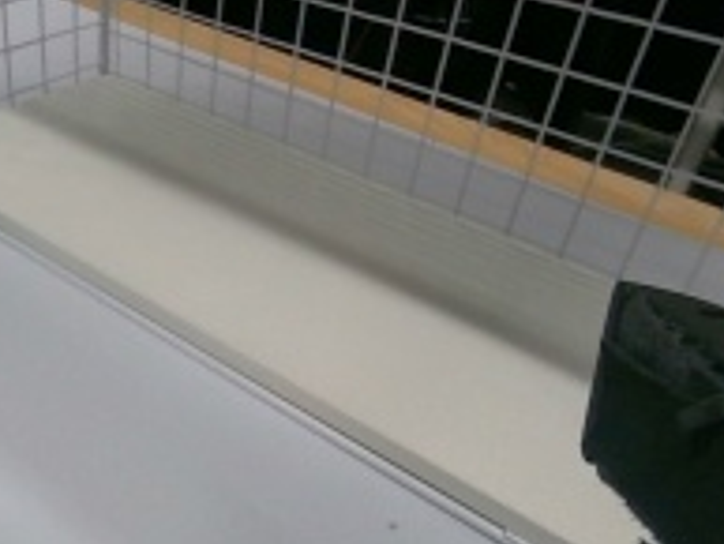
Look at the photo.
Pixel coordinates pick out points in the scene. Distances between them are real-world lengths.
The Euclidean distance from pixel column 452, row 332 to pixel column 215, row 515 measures 12.7 cm.
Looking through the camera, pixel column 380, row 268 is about 36.4 cm away.
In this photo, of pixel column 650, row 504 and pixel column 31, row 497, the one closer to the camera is pixel column 650, row 504.
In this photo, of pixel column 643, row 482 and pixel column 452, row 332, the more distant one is pixel column 452, row 332.
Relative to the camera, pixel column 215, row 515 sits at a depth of 25.4 cm.
